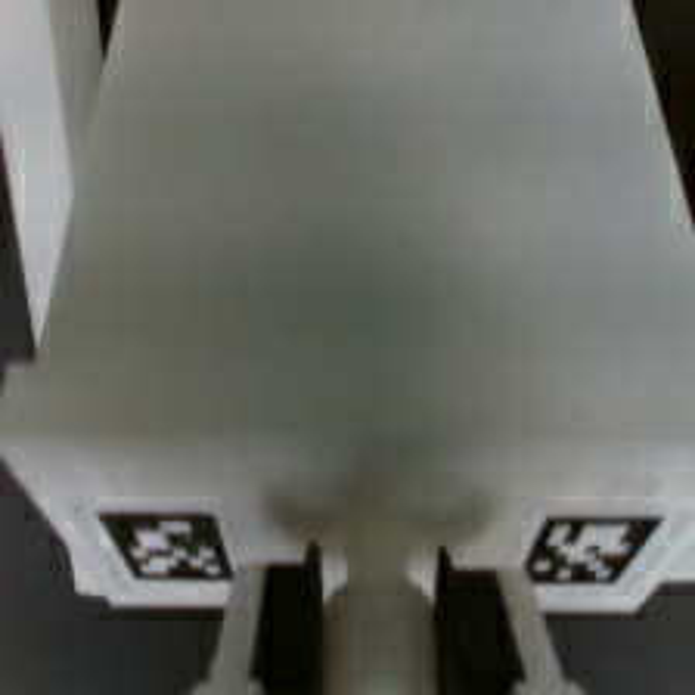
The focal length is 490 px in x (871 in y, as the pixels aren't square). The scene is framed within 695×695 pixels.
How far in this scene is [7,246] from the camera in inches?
6.91

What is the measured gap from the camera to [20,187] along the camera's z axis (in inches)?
5.47

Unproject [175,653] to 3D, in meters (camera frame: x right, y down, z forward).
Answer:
(-0.084, 0.083, 0.233)

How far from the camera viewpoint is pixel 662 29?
170 mm

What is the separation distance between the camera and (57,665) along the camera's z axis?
0.233 meters

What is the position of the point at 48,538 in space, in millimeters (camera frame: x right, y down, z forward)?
(-133, 48, 215)

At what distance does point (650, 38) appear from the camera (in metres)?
0.171

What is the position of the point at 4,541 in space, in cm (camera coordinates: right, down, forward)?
(-15.3, 4.9, 21.6)

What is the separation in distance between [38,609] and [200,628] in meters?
0.074

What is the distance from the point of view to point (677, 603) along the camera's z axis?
22.4cm

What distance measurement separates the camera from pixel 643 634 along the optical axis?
0.749ft

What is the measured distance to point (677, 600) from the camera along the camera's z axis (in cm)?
22.4

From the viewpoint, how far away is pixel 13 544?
0.217m
